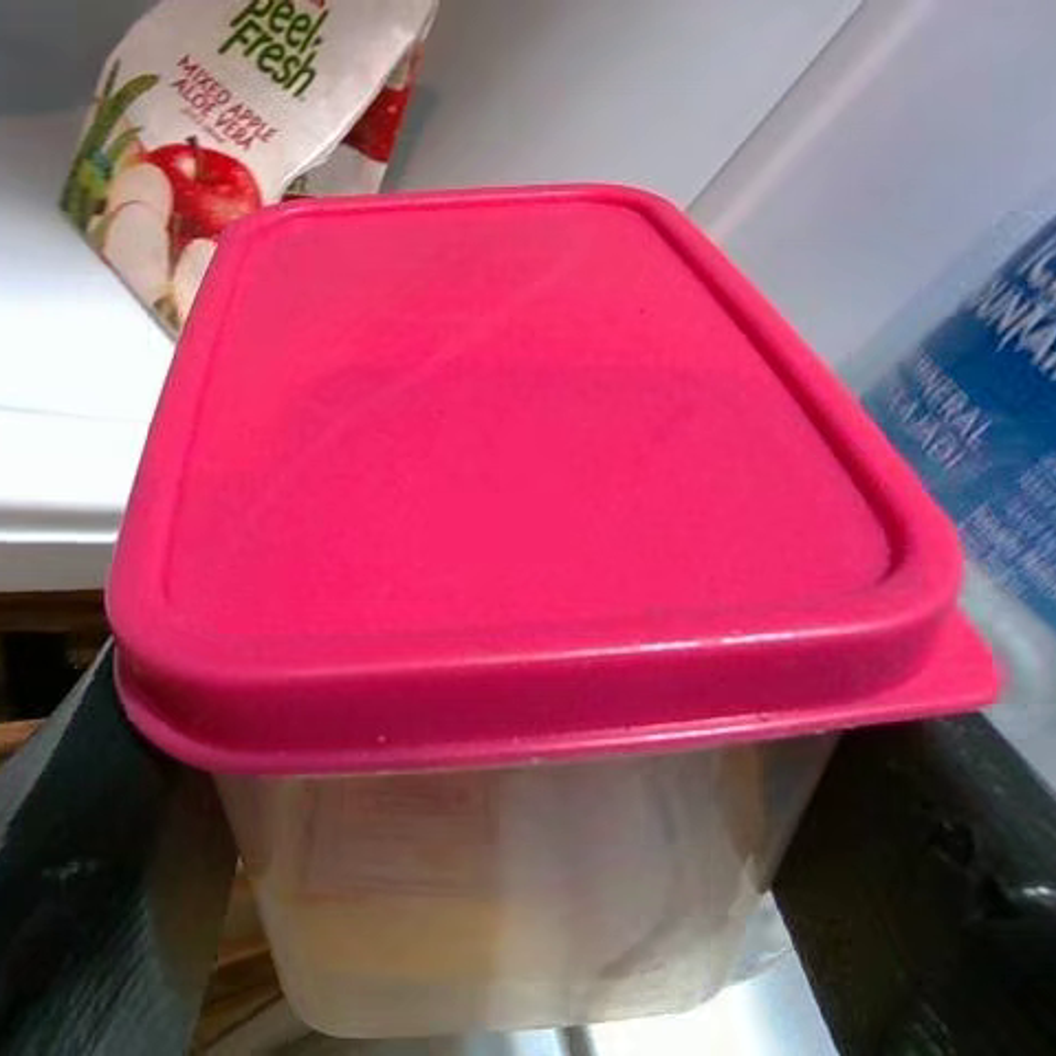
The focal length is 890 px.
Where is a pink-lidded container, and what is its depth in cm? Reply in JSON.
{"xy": [520, 555], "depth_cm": 6.5}
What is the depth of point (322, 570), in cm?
6.4
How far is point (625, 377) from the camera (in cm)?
8.1
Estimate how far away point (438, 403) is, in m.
0.08
